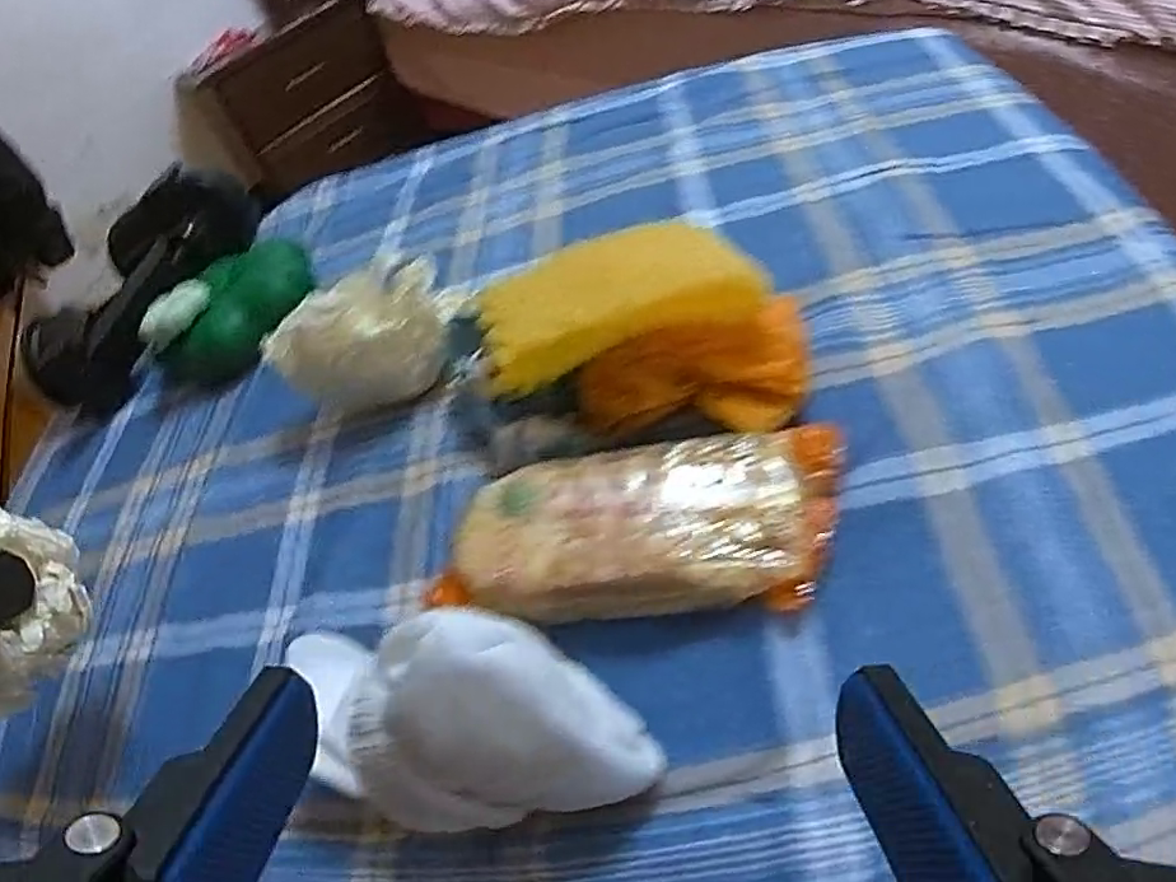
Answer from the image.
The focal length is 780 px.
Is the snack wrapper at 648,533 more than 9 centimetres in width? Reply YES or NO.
NO.
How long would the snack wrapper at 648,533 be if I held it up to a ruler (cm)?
9.7 centimetres, roughly.
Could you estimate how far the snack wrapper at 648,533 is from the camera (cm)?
Somewhere near 18.3 centimetres.
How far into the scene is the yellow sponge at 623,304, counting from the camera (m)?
It's 0.207 metres away.
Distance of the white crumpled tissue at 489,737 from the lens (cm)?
13.3 centimetres or so.
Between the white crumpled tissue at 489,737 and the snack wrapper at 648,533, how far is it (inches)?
Roughly 2.7 inches in a straight line.
